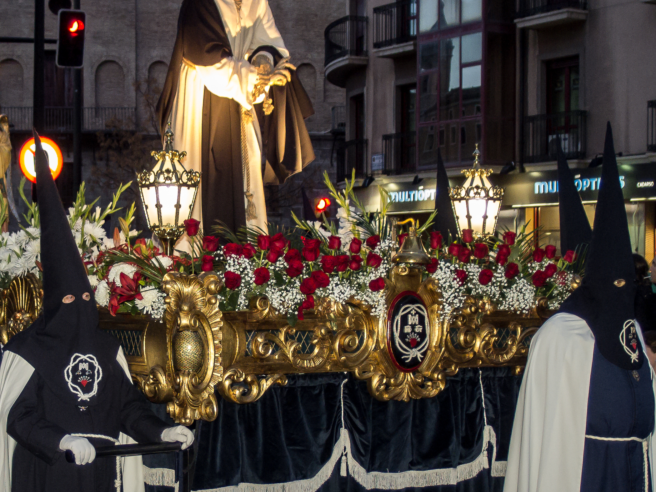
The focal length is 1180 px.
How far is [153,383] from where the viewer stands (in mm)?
5503

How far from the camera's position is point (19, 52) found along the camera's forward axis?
44.0m

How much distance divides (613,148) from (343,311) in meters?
1.45

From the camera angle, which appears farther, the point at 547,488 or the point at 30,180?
the point at 30,180

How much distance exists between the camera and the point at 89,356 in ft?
17.0

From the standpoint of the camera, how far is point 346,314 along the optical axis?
5731mm

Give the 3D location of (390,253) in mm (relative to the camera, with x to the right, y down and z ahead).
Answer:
(312, 38, 5951)

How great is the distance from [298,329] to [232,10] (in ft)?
7.47

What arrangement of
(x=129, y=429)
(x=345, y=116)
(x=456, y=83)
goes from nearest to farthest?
(x=129, y=429) → (x=456, y=83) → (x=345, y=116)

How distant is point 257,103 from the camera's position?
711cm

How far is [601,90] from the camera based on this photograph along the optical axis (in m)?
25.8

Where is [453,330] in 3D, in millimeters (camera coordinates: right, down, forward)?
(650, 441, 6141)

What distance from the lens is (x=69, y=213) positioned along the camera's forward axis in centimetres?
712

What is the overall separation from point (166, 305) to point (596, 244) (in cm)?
198

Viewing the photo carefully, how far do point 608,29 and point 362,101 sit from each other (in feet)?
29.7

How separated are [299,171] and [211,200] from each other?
75cm

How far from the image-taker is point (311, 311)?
5.68 meters

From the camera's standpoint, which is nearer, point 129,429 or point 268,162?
point 129,429

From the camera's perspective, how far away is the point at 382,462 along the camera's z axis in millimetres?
5940

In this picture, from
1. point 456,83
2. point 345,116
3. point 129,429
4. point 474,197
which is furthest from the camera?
point 345,116

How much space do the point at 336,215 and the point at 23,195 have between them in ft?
6.35

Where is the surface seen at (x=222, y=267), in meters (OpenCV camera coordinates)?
(-0.51, 0.11, 5.67)

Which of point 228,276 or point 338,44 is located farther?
point 338,44
